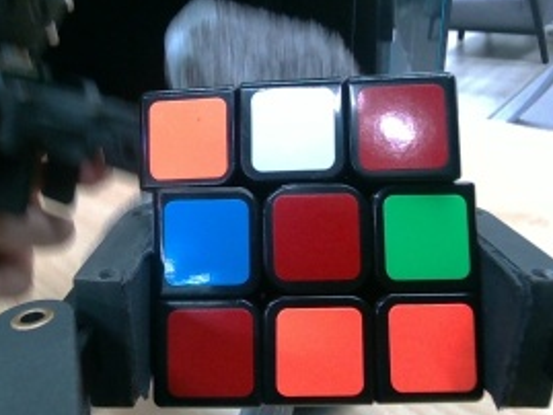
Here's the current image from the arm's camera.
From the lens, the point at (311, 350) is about 8 centimetres away.
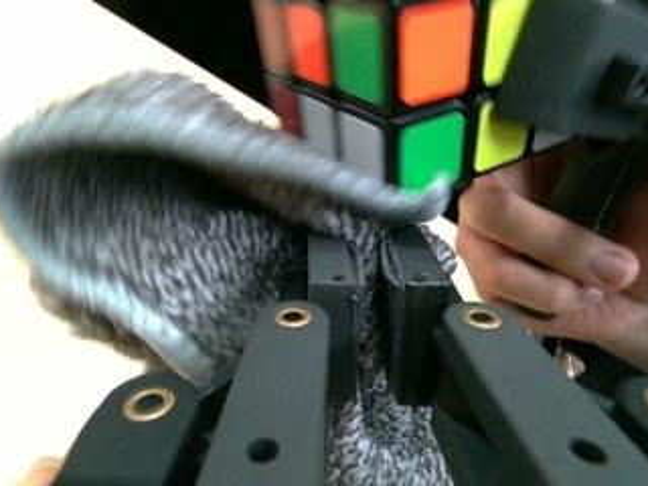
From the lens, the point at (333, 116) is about 9 centimetres away.
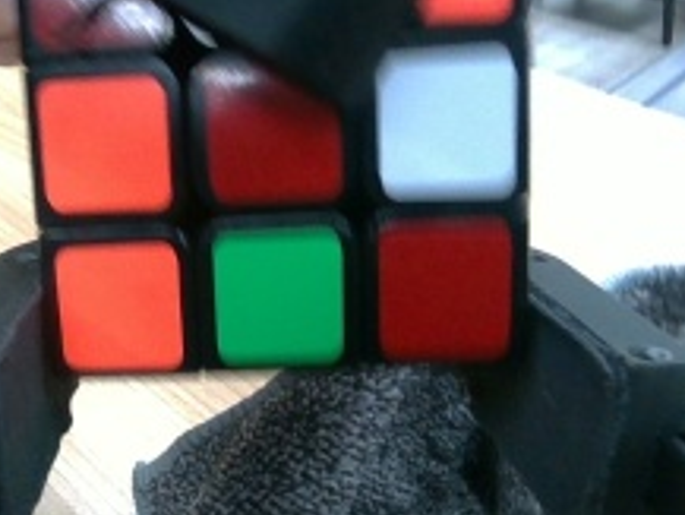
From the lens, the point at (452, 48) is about 10 centimetres away.
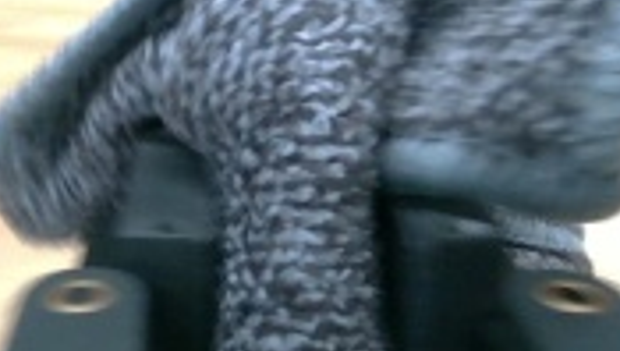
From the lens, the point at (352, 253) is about 8 centimetres away.
